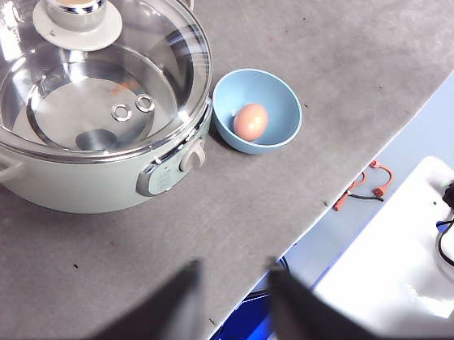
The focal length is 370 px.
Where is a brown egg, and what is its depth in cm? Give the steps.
Position in the image: (250, 121)
Edges: (233, 122), (267, 122)
Size in pixels = 267 − 233 = 34 px
True size ≈ 4.6 cm
Depth = focal length × true size ÷ size in pixels = 370 × 4.6 ÷ 34 = 50.1 cm
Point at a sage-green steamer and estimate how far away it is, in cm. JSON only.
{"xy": [74, 182], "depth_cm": 32.2}
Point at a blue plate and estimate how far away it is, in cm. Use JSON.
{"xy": [281, 101], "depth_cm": 49.2}
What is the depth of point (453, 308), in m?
0.51
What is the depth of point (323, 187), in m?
0.51
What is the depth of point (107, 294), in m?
0.39
